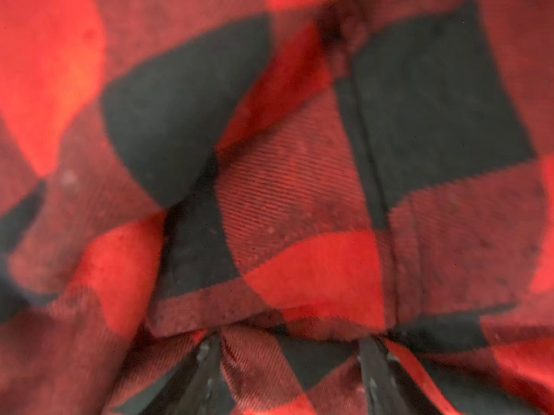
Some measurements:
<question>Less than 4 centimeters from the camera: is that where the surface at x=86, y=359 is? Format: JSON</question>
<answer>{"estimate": false}</answer>
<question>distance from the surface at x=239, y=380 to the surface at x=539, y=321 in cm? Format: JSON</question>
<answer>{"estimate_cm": 10.8}</answer>
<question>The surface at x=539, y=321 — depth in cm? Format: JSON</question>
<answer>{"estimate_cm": 7.8}</answer>
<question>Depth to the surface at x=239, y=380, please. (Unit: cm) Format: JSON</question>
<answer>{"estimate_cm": 8.5}</answer>
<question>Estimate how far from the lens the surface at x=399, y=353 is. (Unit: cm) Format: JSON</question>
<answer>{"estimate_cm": 8.4}</answer>
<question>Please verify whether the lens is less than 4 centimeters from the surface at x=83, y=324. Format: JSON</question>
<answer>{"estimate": false}</answer>
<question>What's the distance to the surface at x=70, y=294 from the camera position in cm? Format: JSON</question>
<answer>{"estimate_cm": 7.6}</answer>
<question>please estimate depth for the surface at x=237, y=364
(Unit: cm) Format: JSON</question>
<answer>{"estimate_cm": 8.6}</answer>
